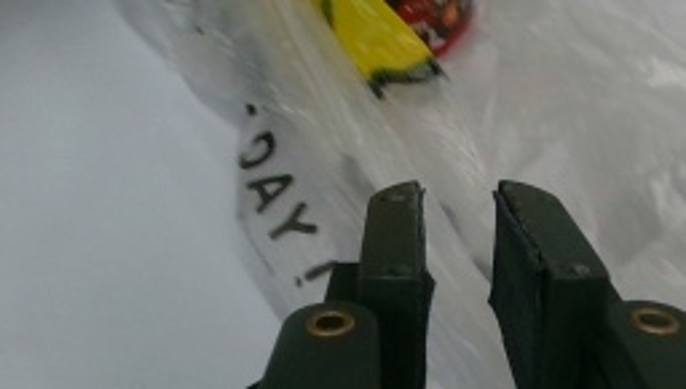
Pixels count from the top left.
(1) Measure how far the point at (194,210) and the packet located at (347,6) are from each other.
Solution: Roughly 9.4 cm.
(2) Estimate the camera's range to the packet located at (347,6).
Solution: Roughly 17.2 cm.
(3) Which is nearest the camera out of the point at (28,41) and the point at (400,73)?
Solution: The point at (400,73).
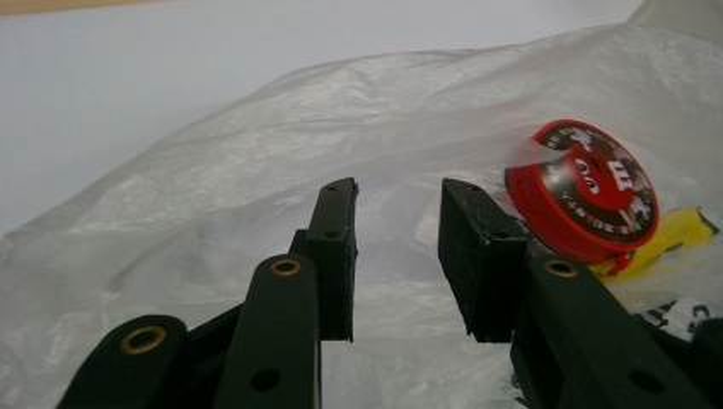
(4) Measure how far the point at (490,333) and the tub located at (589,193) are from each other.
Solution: Roughly 9.7 cm.
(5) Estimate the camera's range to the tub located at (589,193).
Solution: Roughly 14.9 cm.
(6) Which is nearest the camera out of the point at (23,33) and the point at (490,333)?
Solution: The point at (490,333).
